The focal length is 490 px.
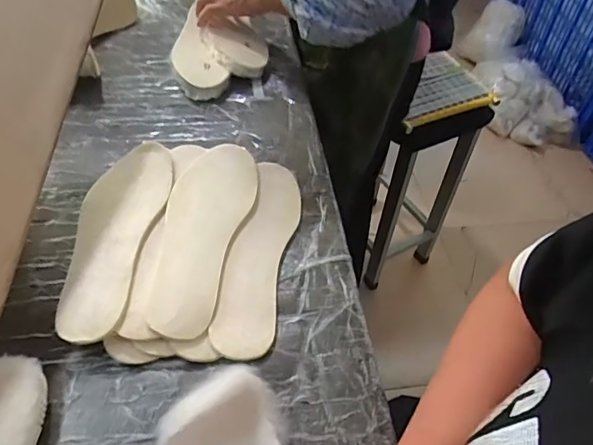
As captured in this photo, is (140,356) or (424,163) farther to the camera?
(424,163)

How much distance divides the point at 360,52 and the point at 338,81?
0.056 meters

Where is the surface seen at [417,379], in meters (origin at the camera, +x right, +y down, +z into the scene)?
(0.362, 0.469, 1.460)

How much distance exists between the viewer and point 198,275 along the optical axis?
481 millimetres

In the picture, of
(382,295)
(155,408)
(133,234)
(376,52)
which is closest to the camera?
(155,408)

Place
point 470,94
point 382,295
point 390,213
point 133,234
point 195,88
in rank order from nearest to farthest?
point 133,234
point 195,88
point 470,94
point 390,213
point 382,295

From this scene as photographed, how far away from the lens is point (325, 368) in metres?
0.442

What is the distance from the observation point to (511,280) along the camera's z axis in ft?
1.243

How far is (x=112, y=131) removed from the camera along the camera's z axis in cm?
65.5

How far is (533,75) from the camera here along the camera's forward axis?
1927 millimetres

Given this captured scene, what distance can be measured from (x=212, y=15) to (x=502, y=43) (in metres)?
1.843

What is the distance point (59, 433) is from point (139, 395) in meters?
0.067

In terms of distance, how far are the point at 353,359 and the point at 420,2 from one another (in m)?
0.550

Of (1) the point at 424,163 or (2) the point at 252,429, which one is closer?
(2) the point at 252,429

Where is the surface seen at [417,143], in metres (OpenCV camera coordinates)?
(0.255, -0.167, 1.033)

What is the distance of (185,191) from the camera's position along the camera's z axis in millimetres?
552

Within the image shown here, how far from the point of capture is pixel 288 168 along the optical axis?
61.4 centimetres

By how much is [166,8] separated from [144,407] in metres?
0.708

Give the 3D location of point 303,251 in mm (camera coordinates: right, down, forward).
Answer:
(8, 32, 531)

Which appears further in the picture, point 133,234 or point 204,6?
point 204,6

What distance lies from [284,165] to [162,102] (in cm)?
21.1

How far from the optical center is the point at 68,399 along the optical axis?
0.422 meters

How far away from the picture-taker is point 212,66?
2.347 feet
